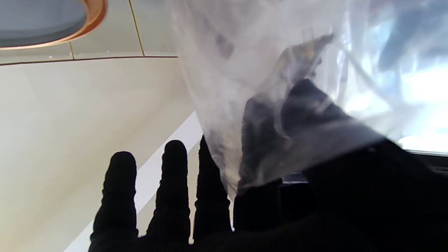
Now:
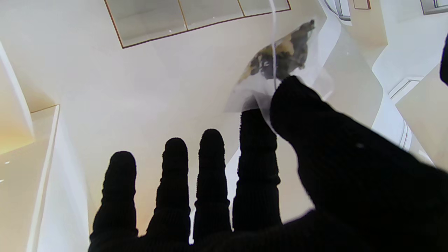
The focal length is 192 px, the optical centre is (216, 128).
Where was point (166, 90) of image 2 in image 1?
[34, 123]
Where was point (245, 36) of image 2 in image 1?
[146, 75]
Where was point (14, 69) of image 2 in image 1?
out of view
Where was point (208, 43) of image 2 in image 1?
[99, 76]
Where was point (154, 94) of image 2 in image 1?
[15, 126]
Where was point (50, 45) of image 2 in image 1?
out of view
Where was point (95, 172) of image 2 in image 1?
out of view
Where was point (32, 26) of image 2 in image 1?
out of view
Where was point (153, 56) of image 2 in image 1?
[21, 82]
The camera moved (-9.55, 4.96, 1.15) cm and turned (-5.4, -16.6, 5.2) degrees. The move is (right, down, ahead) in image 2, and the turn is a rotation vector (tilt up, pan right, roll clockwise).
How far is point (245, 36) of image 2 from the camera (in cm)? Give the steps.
In image 1: (146, 75)
Lens distortion: small
With the camera's turn undone = (146, 75) rotated by (5.4, 16.6, -5.2) degrees = (198, 63)
Shift in x = 198 − 245 = -47 px
Pixels from centre = 198 − 216 = -18 px
Depth = (focal length × move right − pixels from centre × move ahead) / shift = (192 × (-9.55) − (-18) × 1.15) / (-47) = (-1833.6 − (-20.7)) / (-47) = -1812.9 / (-47) = 38.6 cm
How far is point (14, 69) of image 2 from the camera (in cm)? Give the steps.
In image 1: out of view, so can't triangulate
Depth ≈ 28.3 cm
